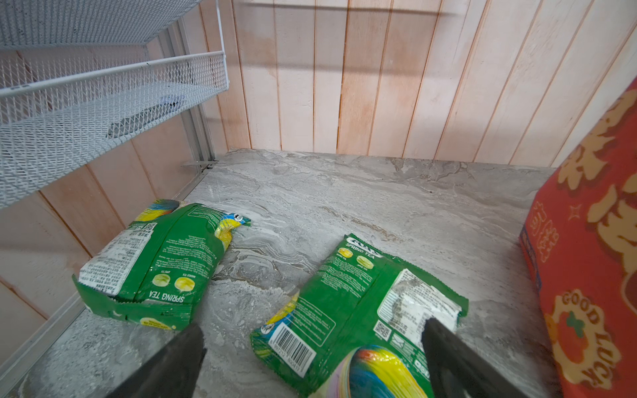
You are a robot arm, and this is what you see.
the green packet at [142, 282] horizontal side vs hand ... left
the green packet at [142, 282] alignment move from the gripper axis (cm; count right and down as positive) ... [-15.4, 6.3]
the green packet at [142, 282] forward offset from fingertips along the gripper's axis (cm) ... 9.3
